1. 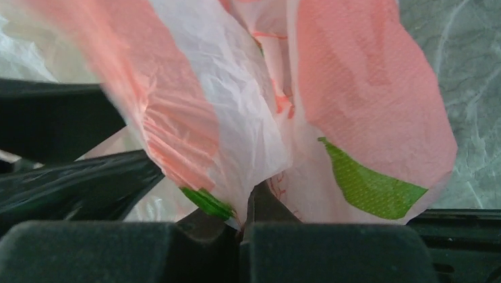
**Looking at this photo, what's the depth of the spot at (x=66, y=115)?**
147 mm

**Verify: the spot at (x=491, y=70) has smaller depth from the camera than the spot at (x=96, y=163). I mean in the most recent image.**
no

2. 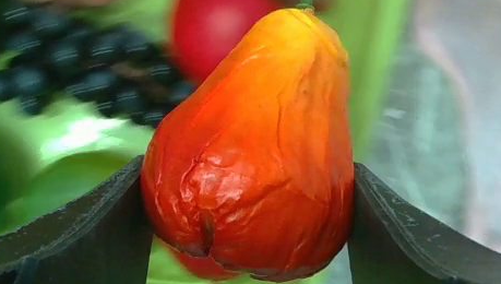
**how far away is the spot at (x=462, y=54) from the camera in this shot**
333 mm

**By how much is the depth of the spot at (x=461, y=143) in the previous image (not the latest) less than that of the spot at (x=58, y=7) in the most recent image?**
90 mm

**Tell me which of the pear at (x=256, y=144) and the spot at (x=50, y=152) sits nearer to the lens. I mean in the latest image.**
the pear at (x=256, y=144)

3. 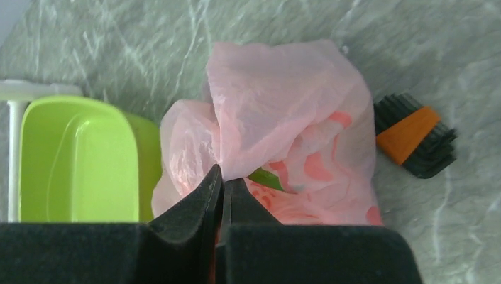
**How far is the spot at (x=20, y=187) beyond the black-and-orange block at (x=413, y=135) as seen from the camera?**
208 mm

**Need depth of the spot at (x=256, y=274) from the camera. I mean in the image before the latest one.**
115 mm

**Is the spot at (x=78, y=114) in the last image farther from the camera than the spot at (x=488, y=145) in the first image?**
yes

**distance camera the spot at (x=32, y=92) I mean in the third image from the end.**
135 mm

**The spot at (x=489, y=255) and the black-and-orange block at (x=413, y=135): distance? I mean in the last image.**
107 mm

